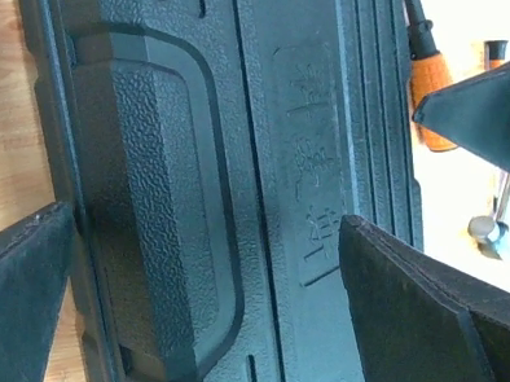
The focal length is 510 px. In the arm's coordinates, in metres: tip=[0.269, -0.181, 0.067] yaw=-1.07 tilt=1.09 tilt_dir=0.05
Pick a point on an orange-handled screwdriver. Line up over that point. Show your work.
Orange-handled screwdriver: at (430, 71)
Spot straight below the gripper: (204, 220)
Gap right in the image ≈ 0.214 m
Gap up in the image ≈ 0.083 m
Image right, in the arm's axes = (cos(yaw), sin(yaw)) = (cos(-1.07), sin(-1.07)) = (0.480, -0.877)
Image up, in the arm's axes = (-sin(yaw), cos(yaw)) = (0.877, 0.480)
Move = gap right × image right + gap up × image up = 0.214 × (0.480, -0.877) + 0.083 × (0.877, 0.480) = (0.176, -0.148) m
New position = tip + move = (0.269, -0.181) + (0.176, -0.148) = (0.445, -0.329) m
Distance to move = √(0.176² + (-0.148)²) = 0.230 m
Lined up already (within 0.02 m)? 0.230 ≥ 0.02, so no
